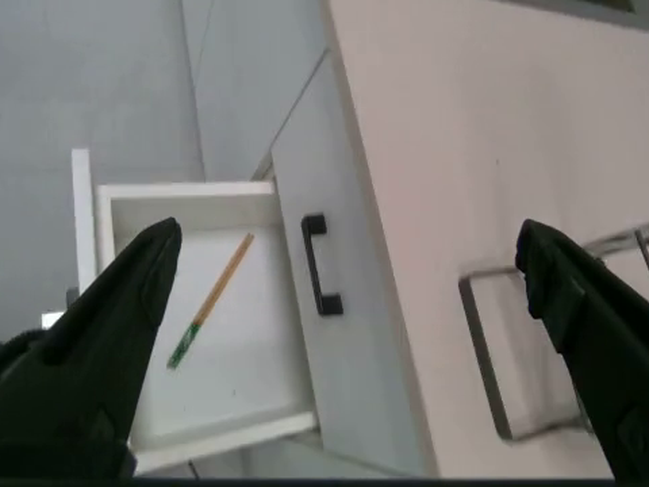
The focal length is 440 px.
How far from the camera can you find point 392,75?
0.353 metres

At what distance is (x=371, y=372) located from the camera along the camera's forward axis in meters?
0.375

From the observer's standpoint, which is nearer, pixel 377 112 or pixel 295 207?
pixel 377 112

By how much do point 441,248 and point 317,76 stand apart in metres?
0.224

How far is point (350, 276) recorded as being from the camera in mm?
394

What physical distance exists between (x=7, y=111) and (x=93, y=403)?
3.691 feet

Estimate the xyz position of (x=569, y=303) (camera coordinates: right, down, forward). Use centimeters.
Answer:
(5.3, 1.3, 9.4)

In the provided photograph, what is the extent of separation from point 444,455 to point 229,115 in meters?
0.647

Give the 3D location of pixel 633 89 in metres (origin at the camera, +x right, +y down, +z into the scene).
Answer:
(0.353, -0.176, 0.501)

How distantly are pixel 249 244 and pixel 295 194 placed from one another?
0.679ft

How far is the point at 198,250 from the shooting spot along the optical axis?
658 millimetres

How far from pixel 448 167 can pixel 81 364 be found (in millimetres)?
318

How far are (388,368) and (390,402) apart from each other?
2.8cm

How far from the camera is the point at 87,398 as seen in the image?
0.234 feet

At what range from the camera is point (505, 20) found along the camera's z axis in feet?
1.432

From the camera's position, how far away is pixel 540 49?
44.7 centimetres

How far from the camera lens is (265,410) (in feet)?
2.061

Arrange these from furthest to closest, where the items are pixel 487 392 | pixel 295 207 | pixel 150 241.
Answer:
1. pixel 295 207
2. pixel 487 392
3. pixel 150 241

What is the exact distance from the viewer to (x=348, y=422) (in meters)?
0.419

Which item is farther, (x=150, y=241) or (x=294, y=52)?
(x=294, y=52)

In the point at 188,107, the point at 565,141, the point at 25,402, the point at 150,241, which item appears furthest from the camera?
the point at 188,107

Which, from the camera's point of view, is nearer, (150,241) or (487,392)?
(150,241)

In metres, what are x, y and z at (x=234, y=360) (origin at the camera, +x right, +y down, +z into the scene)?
(-0.133, 0.171, 0.633)
